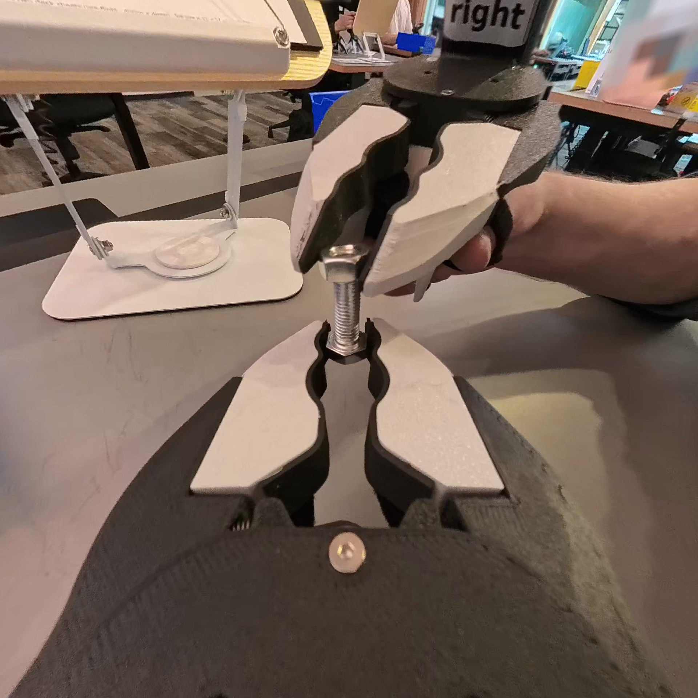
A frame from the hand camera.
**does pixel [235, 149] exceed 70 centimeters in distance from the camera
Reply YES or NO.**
NO

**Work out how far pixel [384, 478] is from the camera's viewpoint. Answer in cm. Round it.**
About 7 centimeters

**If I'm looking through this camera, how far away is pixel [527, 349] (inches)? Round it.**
About 11 inches

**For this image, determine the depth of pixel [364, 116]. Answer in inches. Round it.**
About 5 inches

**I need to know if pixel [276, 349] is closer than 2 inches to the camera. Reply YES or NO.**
NO

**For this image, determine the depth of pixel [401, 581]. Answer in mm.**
About 46 millimeters

